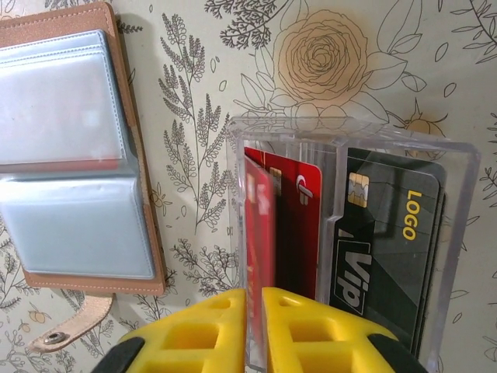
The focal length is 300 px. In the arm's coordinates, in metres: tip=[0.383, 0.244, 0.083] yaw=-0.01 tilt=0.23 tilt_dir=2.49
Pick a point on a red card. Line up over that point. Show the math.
Red card: pixel (304, 225)
Spot straight below the gripper: (265, 262)
Offset right in the picture ≈ 0.014 m
Offset up in the picture ≈ 0.015 m
Picture right, in the arm's axes = (cos(yaw), sin(yaw)) = (cos(-0.01), sin(-0.01)) = (1.000, -0.010)
Picture up, in the arm's axes = (-sin(yaw), cos(yaw)) = (0.010, 1.000)
Move = offset right * picture right + offset up * picture up = 0.014 * (1.000, -0.010) + 0.015 * (0.010, 1.000) = (0.014, 0.015) m
New position = tip + move = (0.383, 0.244) + (0.014, 0.015) = (0.397, 0.259) m
Distance to move = sqrt(0.014^2 + 0.015^2) = 0.021 m
Lined up before the move (within 0.02 m)? 0.021 >= 0.02, so no
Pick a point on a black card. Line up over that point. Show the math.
Black card: pixel (388, 249)
Spot straight below the gripper: (265, 262)
Offset right in the picture ≈ 0.041 m
Offset up in the picture ≈ 0.013 m
Picture right, in the arm's axes = (cos(yaw), sin(yaw)) = (cos(-0.01), sin(-0.01)) = (1.000, -0.010)
Picture up, in the arm's axes = (-sin(yaw), cos(yaw)) = (0.010, 1.000)
Move = offset right * picture right + offset up * picture up = 0.041 * (1.000, -0.010) + 0.013 * (0.010, 1.000) = (0.041, 0.013) m
New position = tip + move = (0.383, 0.244) + (0.041, 0.013) = (0.424, 0.257) m
Distance to move = sqrt(0.041^2 + 0.013^2) = 0.043 m
Lined up before the move (within 0.02 m)? 0.043 >= 0.02, so no
